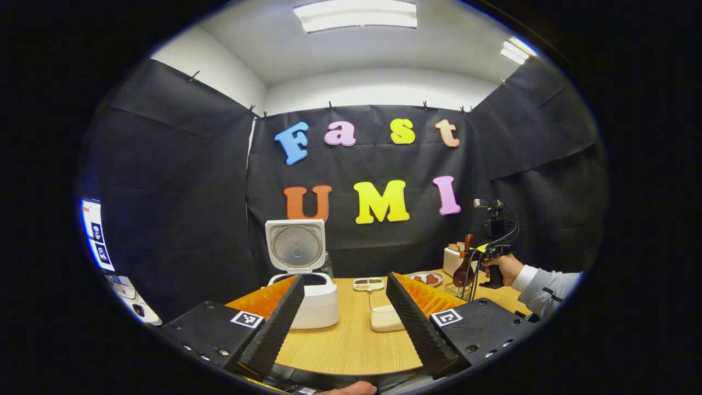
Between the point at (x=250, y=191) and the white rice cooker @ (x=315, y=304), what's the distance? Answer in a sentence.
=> The distance separating the point at (x=250, y=191) and the white rice cooker @ (x=315, y=304) is roughly 96.0cm.
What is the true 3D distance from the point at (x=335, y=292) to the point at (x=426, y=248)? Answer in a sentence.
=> The straight-line distance between the point at (x=335, y=292) and the point at (x=426, y=248) is 75.9cm.
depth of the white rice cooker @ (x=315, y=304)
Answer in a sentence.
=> From the viewpoint of this photo, the white rice cooker @ (x=315, y=304) is 36.7cm away.
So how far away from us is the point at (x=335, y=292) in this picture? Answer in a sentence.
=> The depth of the point at (x=335, y=292) is 40.6cm.
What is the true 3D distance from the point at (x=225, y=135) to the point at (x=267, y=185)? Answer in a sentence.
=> The point at (x=267, y=185) lies at a distance from the point at (x=225, y=135) of about 49.9cm.
